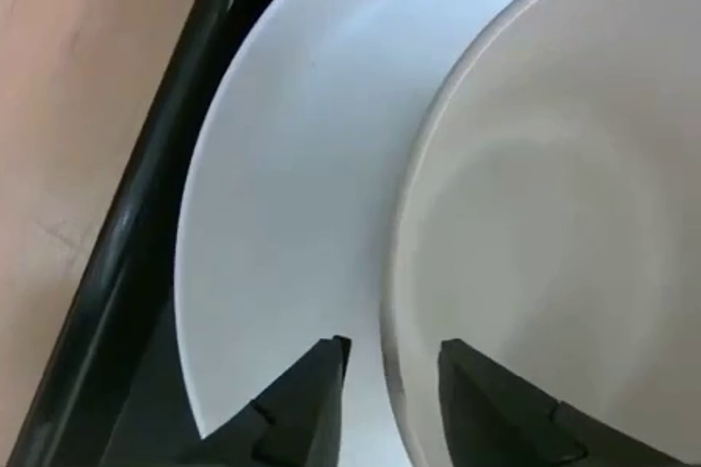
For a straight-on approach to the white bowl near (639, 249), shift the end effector 0.092 m to the right and 0.002 m up.
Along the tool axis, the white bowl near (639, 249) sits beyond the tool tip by 0.080 m.
